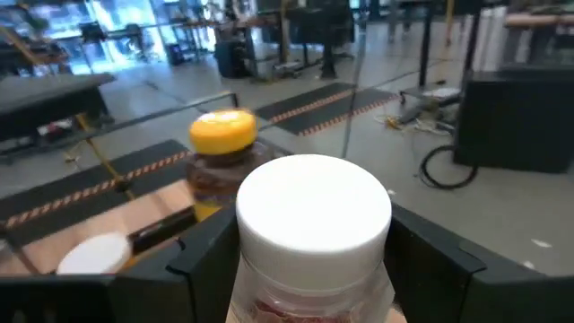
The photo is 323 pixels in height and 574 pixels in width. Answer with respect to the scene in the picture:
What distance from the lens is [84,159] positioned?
2700 mm

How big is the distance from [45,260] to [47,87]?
445mm

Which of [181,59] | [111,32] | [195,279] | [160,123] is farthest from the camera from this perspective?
[181,59]

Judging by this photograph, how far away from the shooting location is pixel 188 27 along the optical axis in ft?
14.785

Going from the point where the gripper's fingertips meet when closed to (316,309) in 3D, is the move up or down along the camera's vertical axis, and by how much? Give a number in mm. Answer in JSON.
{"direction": "down", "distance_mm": 25}

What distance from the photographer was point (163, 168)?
7.518 feet

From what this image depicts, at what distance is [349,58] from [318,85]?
1210 millimetres

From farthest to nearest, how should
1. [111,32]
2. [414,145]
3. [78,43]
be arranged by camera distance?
[111,32]
[78,43]
[414,145]

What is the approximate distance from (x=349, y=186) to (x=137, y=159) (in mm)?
2718

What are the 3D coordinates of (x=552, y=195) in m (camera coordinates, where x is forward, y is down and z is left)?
(1.533, 0.171, -1.429)

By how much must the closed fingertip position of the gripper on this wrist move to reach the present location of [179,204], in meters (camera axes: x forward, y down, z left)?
(0.318, 0.042, 0.165)

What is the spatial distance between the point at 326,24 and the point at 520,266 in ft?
13.359

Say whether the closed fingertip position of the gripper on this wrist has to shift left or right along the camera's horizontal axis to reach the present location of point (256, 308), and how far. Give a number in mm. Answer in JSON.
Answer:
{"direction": "left", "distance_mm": 20}

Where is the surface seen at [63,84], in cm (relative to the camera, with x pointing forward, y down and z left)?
(63.0, -17.1, 48.5)

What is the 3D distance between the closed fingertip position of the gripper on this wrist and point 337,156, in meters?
2.062

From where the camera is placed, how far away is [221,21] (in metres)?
4.045

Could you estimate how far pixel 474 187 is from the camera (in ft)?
5.502

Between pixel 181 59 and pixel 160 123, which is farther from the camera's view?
pixel 181 59

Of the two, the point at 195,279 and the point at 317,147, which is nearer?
the point at 195,279

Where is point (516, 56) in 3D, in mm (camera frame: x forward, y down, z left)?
(1359, -501, -1094)

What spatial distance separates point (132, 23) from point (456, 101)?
4426 millimetres

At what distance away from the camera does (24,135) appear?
527 millimetres

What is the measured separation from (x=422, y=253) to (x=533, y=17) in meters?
1.711

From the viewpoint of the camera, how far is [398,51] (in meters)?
4.547

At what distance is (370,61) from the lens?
14.148 ft

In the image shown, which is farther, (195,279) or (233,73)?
(233,73)

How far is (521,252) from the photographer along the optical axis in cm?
125.6
